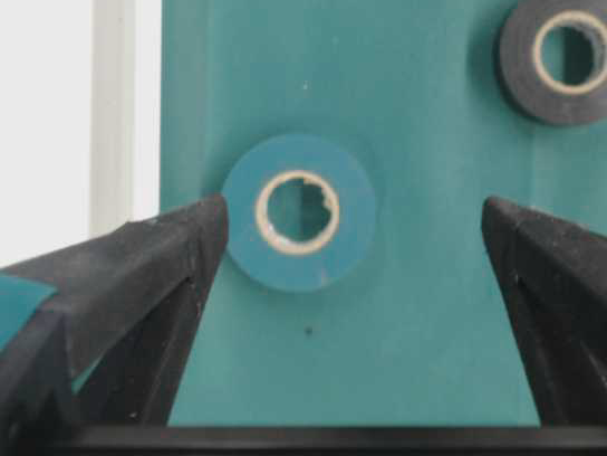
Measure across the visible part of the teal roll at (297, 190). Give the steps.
True size ≈ 7.5 cm
Opposite edges: (292, 134), (307, 291)
Size in the image = √((307 - 292)² + (291 - 134)²) = 158 px
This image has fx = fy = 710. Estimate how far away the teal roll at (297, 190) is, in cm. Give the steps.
Distance from the camera = focal length · true size / size in the image = 710 · 7.5 / 158 = 33.7 cm
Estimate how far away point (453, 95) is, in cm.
33.9
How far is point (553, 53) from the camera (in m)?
0.34
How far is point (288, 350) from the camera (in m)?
0.34
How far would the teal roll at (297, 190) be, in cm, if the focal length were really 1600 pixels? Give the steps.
Distance from the camera = focal length · true size / size in the image = 1600 · 7.5 / 158 = 75.9 cm
